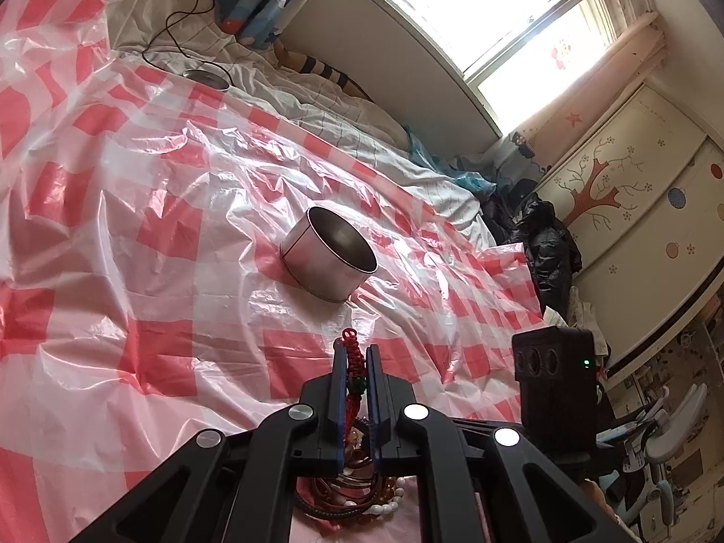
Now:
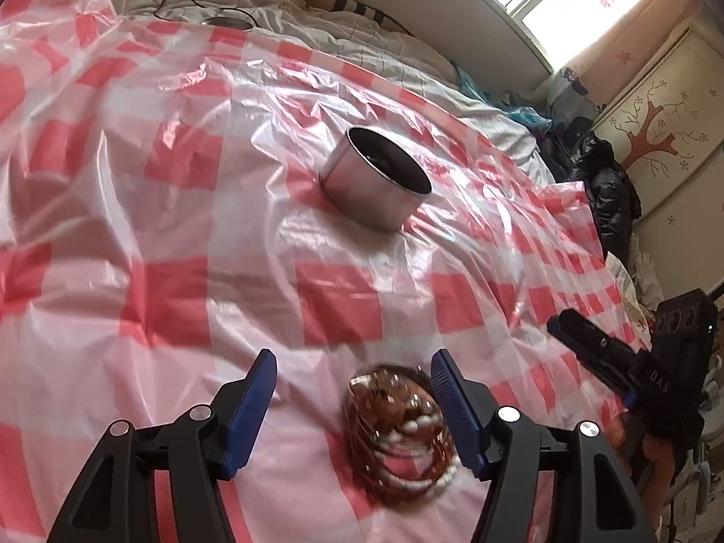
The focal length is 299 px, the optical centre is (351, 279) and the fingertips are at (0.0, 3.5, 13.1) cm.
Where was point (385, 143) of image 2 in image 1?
[338, 222]
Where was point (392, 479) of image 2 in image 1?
[347, 504]
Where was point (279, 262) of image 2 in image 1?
[250, 329]
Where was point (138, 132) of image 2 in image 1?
[132, 196]
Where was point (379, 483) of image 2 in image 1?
[337, 508]
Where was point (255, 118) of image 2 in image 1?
[229, 193]
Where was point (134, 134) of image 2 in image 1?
[129, 198]
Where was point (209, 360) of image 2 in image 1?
[197, 409]
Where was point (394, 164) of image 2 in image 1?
[344, 244]
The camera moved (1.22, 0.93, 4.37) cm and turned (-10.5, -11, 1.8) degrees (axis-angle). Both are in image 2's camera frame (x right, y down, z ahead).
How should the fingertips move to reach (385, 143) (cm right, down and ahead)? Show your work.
Match in image 1: (338, 222)
Lens distortion: too large to triangulate
Estimated depth: about 28.7 cm
Right of the camera: about 3.6 cm
Down from the camera: about -14.1 cm
From the fingertips = (right, down, depth) - fingertips = (3.6, -14.1, 28.7) - (0.0, 3.5, 13.1) = (3.6, -17.6, 15.6) cm
Between the fingers? no
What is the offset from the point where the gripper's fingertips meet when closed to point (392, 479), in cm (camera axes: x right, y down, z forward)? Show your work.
Match in image 1: (347, 504)
Lens distortion: too large to triangulate
Estimated depth: about 13.9 cm
Right of the camera: about 2.3 cm
Down from the camera: about 11.2 cm
From the fingertips = (right, down, depth) - fingertips = (2.3, 11.2, 13.9) - (0.0, 3.5, 13.1) = (2.3, 7.7, 0.8) cm
Between the fingers? no
